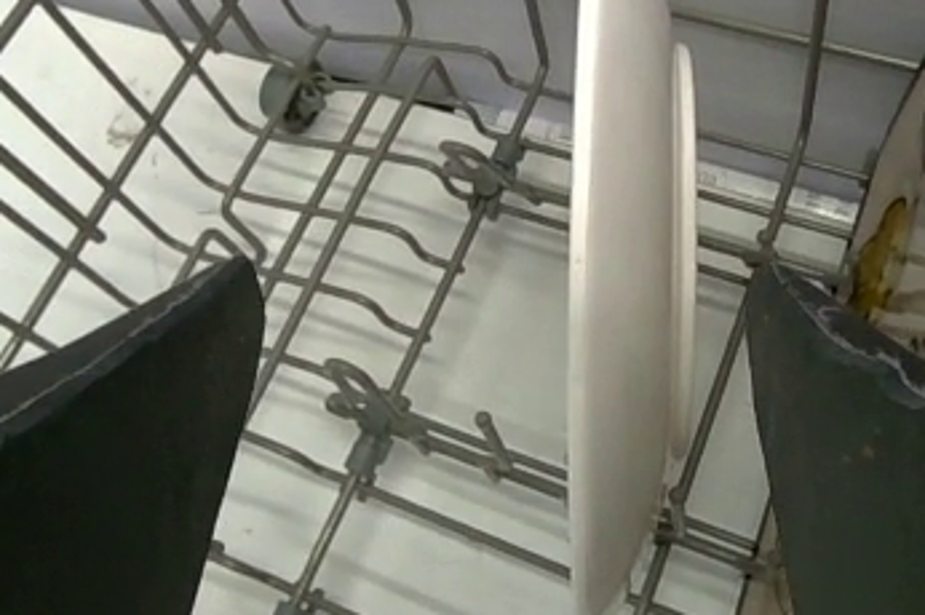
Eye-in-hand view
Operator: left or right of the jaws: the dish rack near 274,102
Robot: From what I can see, left.
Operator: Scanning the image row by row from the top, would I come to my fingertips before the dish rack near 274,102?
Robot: No.
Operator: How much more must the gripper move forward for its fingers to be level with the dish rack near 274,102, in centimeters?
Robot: Something like 23.1 cm.
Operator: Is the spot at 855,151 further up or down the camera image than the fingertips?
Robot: The spot at 855,151 is further up in the camera image.
